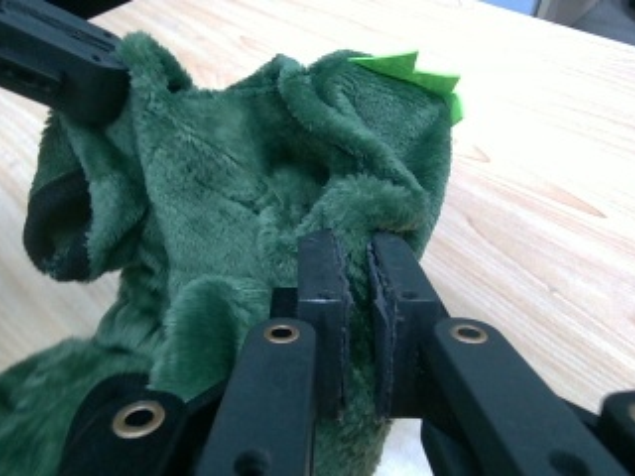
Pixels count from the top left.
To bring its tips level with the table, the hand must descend 97 millimetres.
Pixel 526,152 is 0 millimetres above the table.
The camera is 190 millimetres above the table.
